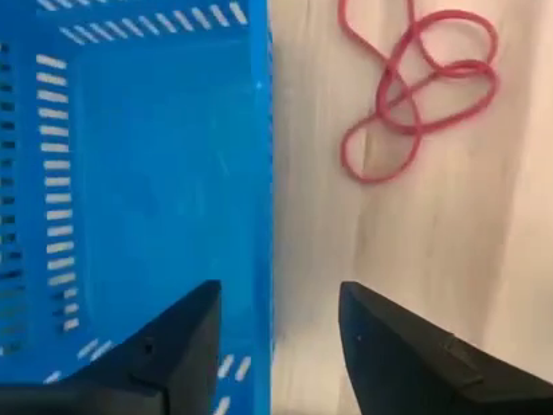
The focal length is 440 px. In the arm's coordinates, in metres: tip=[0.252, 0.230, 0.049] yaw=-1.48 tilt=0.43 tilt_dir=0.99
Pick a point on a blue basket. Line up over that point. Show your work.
Blue basket: pixel (104, 73)
Where the gripper would land: (328, 257)
Gap right in the picture ≈ -0.095 m
Gap up in the picture ≈ 0.075 m
Picture right, in the arm's axes = (cos(yaw), sin(yaw)) = (cos(-1.48), sin(-1.48)) = (0.091, -0.996)
Picture up, in the arm's axes = (-sin(yaw), cos(yaw)) = (0.996, 0.091)
Move = gap right × picture right + gap up × picture up = -0.095 × (0.091, -0.996) + 0.075 × (0.996, 0.091) = (0.066, 0.101) m
New position = tip + move = (0.252, 0.230) + (0.066, 0.101) = (0.318, 0.331) m
Length of the move = √(0.066² + 0.101²) = 0.121 m
Lined up before the move (within 0.02 m)? 0.121 ≥ 0.02, so no
